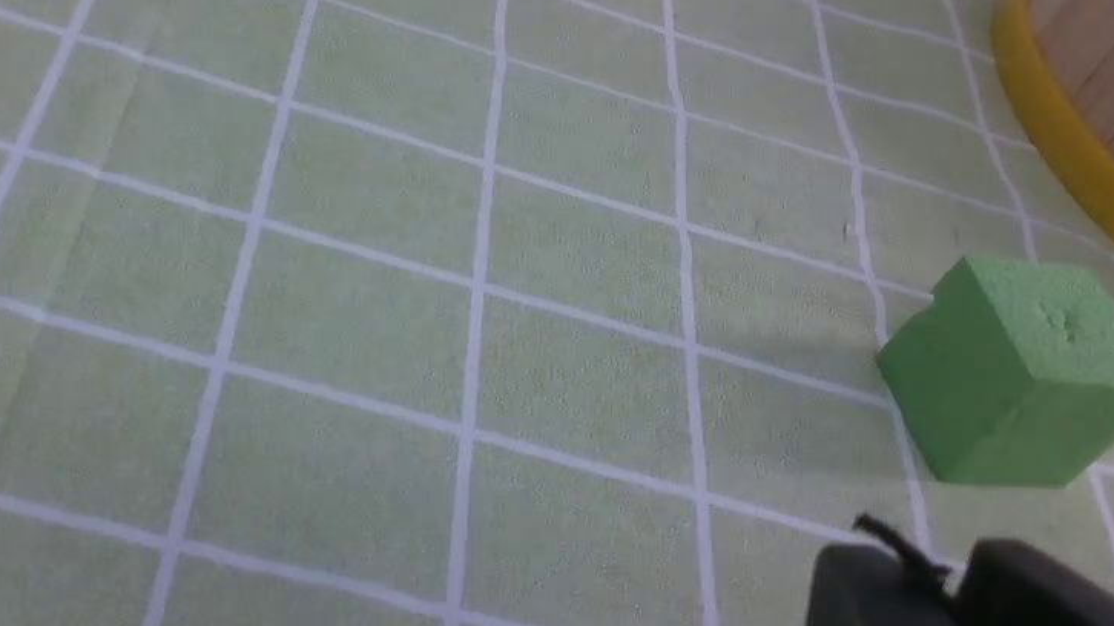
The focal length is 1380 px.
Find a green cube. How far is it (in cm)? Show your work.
Position in the image: (1019, 370)
Edge pixels: (922, 457), (1104, 290)
Apparent size = sqrt((1104 - 922)^2 + (457 - 290)^2) = 247 px
Physical size ≈ 5.2 cm
Distance = focal length * physical size / apparent size = 1380 * 5.2 / 247 = 29.1 cm
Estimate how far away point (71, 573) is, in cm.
21.5
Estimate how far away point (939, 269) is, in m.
0.34
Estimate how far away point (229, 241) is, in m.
0.27
